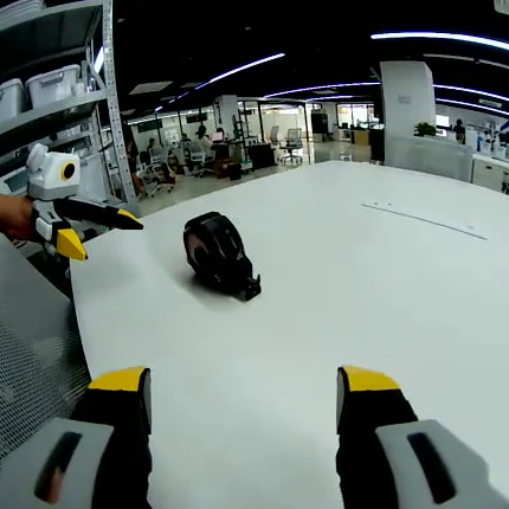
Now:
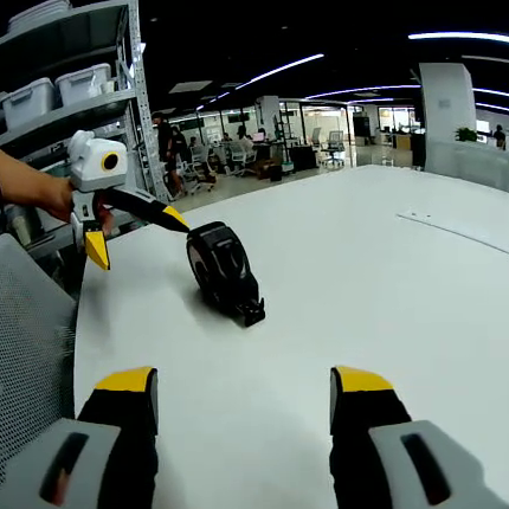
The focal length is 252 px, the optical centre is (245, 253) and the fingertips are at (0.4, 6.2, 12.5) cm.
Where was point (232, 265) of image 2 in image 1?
[232, 247]
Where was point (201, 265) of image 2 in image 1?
[202, 250]
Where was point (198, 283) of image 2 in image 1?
[194, 269]
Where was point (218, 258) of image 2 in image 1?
[219, 242]
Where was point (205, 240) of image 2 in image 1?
[206, 227]
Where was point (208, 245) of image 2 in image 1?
[210, 231]
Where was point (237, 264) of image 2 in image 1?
[236, 246]
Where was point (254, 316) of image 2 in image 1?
[253, 290]
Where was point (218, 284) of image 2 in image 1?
[218, 266]
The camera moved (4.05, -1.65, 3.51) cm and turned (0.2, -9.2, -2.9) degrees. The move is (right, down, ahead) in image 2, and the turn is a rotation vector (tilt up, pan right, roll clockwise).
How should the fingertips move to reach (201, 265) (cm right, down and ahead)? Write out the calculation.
Same point in image 1: (202, 250)
Lens distortion: small
Without the rotation = (202, 250) rotated by (-0.2, 9.2, 2.9) degrees = (243, 250)
Shift in x = 243 − 201 = 42 px
Pixels from centre = 243 − 245 = -2 px
Depth = (focal length × move right − pixels from centre × move ahead) / shift = (252 × 4.05 − (-2) × 3.51) / 42 = (1020.6 − (-7.02)) / 42 = 1027.62 / 42 = 24.5 cm
Right of the camera = (x − centre x) × depth / focal length = (201 − 245) × 24.5 / 252 = -4.3 cm
Down from the camera = (y − centre y) × depth / focal length = (265 − 253) × 24.5 / 252 = 1.2 cm
Offset = (right, down, depth) − fingertips = (-4.3, 1.2, 24.5) − (0.4, 6.2, 12.5) = (-4.7, -5.0, 12.0) cm
Is that point where the fingertips would close? no
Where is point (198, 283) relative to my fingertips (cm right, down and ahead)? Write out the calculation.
Same point in image 1: (194, 269)
Lens distortion: small
Without the rotation = (194, 269) rotated by (-0.2, 9.2, 2.9) degrees = (234, 268)
Shift in x = 234 − 198 = 36 px
Pixels from centre = 234 − 245 = -11 px
Depth = (focal length × move right − pixels from centre × move ahead) / shift = (252 × 4.05 − (-11) × 3.51) / 36 = (1020.6 − (-38.61)) / 36 = 1059.21 / 36 = 29.4 cm
Right of the camera ≈ -5.7 cm
Down from the camera ≈ 3.6 cm
Offset = (right, down, depth) − fingertips = (-5.7, 3.6, 29.4) − (0.4, 6.2, 12.5) = (-6.1, -2.6, 16.9) cm
Is that point where the fingertips would close? no
